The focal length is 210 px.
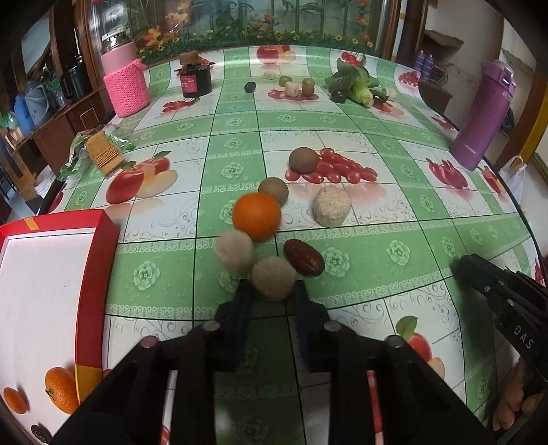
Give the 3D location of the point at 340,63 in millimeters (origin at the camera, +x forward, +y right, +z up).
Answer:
(279, 124, 306)

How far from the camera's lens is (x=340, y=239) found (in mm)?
151

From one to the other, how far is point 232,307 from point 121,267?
10.5cm

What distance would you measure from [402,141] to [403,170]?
0.264 feet

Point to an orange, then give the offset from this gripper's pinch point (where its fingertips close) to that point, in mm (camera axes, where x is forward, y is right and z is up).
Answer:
[257, 216], offset (-2, -9, 44)

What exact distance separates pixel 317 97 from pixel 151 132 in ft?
0.899

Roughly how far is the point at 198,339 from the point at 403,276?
0.142 metres

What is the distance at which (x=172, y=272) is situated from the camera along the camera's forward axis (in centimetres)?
13.2

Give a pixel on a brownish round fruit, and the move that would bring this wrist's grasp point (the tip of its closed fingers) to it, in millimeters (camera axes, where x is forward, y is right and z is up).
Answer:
[273, 191], offset (17, 1, 63)

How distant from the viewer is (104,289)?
115 mm

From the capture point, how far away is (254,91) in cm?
31.1

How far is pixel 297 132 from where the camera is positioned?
228 mm

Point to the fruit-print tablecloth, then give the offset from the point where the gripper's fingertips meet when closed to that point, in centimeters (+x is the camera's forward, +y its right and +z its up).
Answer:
(376, 249), offset (1.6, 8.0, 2.1)

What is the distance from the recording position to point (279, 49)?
13.93 inches

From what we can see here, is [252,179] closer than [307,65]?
Yes

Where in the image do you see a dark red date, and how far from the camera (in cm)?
[304,257], 13.1 cm

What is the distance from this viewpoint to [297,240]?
14.0cm

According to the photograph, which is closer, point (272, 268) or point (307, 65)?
point (272, 268)

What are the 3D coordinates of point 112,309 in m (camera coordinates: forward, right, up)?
(0.113, -0.116, -0.057)

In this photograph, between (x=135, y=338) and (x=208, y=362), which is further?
(x=135, y=338)

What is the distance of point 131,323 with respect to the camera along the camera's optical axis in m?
0.110
